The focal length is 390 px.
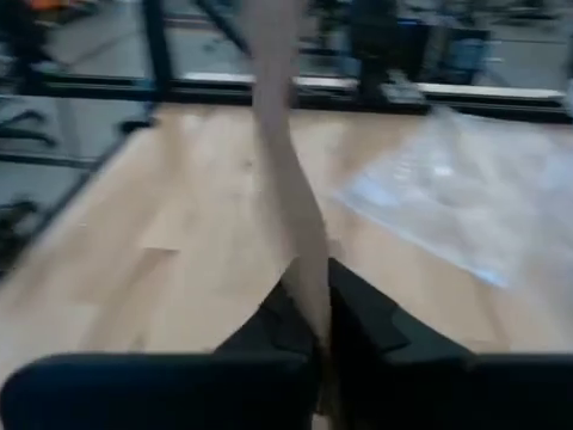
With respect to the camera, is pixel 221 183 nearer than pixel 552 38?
Yes

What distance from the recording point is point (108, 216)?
1.304 feet

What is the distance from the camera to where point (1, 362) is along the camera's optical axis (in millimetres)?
260

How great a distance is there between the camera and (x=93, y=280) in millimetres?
325

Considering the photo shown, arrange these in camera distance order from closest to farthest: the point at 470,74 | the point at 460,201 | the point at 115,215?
1. the point at 115,215
2. the point at 460,201
3. the point at 470,74

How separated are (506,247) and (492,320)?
0.103 m

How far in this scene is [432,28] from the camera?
2.349m

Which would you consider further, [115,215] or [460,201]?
[460,201]

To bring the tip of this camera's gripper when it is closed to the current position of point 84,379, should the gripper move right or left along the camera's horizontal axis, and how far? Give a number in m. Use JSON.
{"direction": "left", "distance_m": 0.026}

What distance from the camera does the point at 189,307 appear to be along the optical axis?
0.307 meters

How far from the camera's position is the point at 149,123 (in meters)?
0.594

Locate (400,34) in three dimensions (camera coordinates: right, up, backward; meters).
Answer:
(0.172, 0.273, -0.583)

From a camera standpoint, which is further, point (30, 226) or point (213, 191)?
point (213, 191)

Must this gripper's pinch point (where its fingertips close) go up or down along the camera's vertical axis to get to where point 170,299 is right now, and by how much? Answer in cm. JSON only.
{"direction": "down", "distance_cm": 5.1}

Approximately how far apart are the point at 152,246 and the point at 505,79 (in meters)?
3.500

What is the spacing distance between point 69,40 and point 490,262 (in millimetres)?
4215

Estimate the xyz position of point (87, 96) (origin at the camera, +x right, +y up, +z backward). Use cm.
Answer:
(-35.4, 21.1, -67.7)

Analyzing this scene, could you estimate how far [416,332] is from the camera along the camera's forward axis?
0.065 meters

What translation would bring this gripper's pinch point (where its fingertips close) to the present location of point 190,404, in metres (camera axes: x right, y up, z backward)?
(-0.017, 0.001, 0.075)

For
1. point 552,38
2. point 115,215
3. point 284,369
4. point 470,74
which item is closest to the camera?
point 284,369

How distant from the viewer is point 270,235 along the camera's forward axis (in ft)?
1.262

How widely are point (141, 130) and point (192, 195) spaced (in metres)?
0.205

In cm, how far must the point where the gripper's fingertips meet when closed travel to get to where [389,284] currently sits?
24.4

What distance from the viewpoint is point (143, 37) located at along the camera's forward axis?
24.23 inches

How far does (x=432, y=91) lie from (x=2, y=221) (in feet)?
2.263

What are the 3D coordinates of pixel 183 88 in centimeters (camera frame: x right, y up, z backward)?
(-18.4, 22.4, -68.4)

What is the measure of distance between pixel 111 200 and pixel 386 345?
1.381 ft
